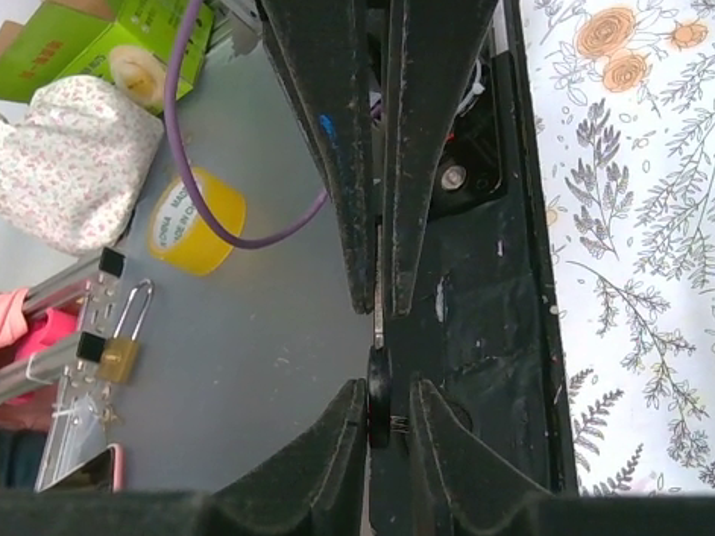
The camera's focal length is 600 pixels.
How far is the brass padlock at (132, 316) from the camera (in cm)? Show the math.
True size ≈ 11.5 cm
Edges: (111, 381), (144, 280)
Apparent size = √((144 - 111)² + (381 - 280)²) = 106 px
Depth = focal length · true size / apparent size = 600 · 11.5 / 106 = 65.1 cm
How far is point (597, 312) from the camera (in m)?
0.324
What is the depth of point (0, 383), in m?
0.753
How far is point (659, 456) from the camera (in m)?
0.280
